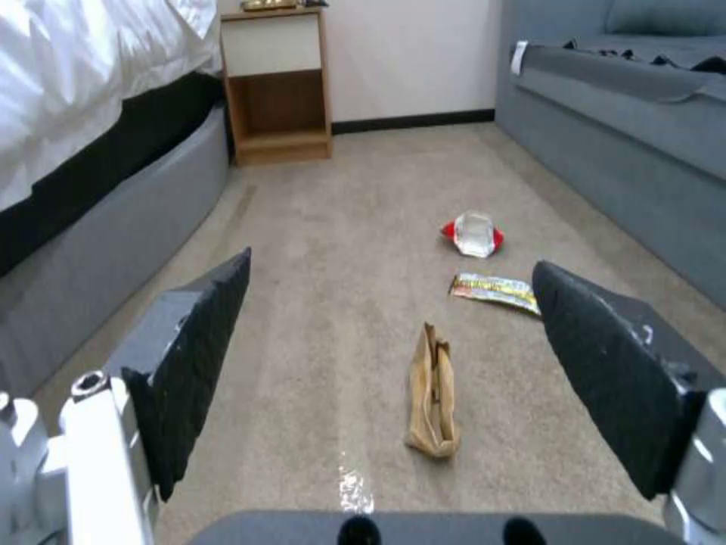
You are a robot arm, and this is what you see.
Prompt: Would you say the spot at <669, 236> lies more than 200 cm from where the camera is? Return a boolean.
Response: False

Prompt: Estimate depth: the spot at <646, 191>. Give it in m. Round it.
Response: 0.87 m

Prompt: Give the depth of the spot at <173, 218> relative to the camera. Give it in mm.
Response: 1003 mm

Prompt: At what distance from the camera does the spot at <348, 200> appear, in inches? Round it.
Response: 48 in

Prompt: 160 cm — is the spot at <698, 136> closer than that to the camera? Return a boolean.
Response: True

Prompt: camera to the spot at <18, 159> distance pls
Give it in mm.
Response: 524 mm

